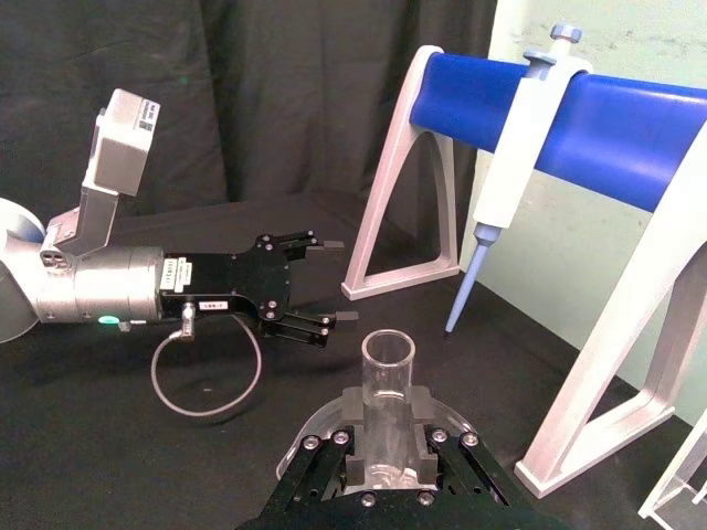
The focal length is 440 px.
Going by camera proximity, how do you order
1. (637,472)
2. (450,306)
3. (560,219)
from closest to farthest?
(637,472), (450,306), (560,219)

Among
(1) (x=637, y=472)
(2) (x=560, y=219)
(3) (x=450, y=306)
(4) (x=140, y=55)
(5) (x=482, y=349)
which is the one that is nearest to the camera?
(1) (x=637, y=472)

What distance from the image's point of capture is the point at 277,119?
0.739 meters

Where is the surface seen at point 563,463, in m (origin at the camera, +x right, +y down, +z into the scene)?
(0.160, 0.149, 0.326)

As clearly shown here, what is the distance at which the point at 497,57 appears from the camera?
805 millimetres

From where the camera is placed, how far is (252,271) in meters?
0.346

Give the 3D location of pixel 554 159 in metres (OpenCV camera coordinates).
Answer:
(0.142, -0.075, 0.306)

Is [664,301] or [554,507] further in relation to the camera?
[664,301]

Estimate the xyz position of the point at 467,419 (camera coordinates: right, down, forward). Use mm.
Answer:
(100, 134, 378)

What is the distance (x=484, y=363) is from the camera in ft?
1.440

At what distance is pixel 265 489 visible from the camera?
0.310 metres

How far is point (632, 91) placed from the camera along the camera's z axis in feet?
0.865

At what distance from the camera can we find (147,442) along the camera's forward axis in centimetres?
34.0

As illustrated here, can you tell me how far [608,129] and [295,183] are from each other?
604 millimetres

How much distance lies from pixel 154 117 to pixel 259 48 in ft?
1.678

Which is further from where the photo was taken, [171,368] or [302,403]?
[171,368]

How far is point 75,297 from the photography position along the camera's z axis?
29.6 cm

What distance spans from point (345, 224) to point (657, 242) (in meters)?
0.503

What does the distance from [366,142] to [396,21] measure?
20.6 cm

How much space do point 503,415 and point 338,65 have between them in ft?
1.975

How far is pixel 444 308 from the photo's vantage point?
20.44 inches

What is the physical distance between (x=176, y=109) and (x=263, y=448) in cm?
52.7
